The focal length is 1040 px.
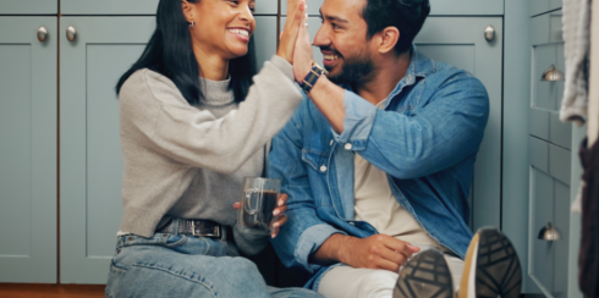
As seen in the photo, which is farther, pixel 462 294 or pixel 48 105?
pixel 48 105

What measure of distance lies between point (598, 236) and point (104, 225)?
130 cm

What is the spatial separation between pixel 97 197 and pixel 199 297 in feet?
1.78

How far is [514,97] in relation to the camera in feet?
7.71

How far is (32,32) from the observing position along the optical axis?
235cm

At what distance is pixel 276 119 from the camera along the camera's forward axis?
203 centimetres

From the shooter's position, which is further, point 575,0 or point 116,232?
point 116,232

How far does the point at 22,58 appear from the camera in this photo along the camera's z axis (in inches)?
93.0

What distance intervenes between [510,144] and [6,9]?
1.17 m

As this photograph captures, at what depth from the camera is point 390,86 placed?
7.44ft

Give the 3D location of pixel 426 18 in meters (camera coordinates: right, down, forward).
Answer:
(0.27, -0.28, 2.33)

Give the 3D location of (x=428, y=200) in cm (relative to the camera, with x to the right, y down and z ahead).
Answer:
(27, 11, 220)

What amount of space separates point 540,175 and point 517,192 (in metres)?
0.15

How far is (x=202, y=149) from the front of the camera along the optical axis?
2.04m

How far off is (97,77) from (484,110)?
0.86 meters

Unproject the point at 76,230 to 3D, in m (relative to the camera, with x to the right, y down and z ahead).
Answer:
(-0.52, 0.19, 2.38)

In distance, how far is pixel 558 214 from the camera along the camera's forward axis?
6.63 ft

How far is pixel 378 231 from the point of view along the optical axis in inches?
86.5

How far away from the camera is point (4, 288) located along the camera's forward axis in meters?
2.41

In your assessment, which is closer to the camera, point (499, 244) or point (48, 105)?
point (499, 244)

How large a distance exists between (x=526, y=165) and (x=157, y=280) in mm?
854
